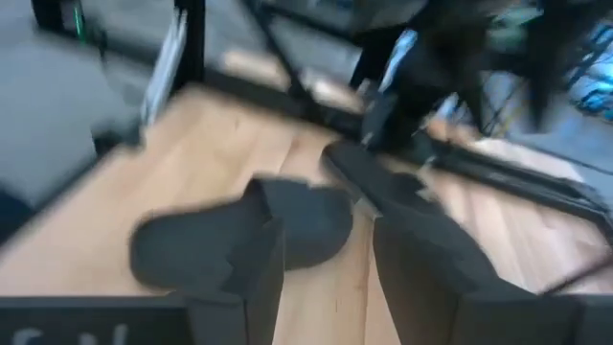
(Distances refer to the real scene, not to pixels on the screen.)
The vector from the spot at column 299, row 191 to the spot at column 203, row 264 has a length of 0.119 metres.
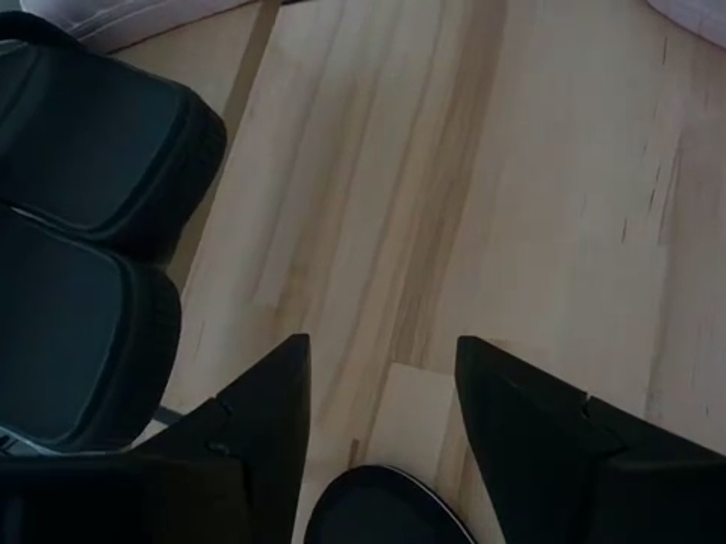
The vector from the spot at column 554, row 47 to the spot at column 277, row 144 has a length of 0.215 metres.
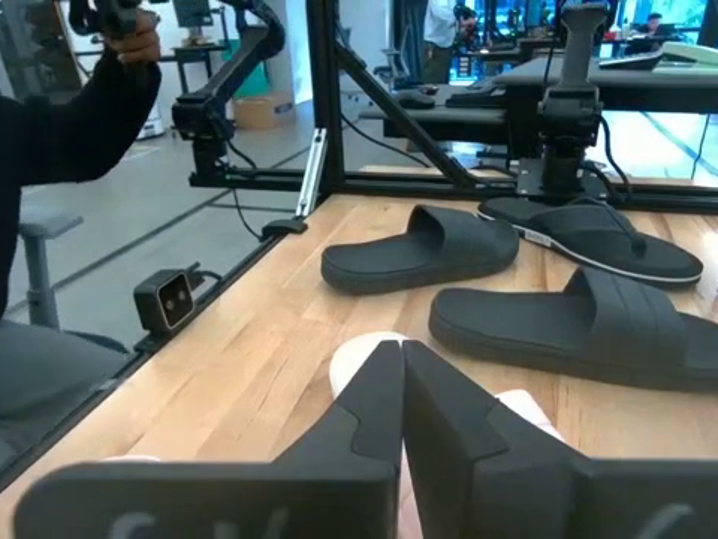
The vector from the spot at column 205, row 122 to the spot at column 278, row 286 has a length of 0.396 metres.
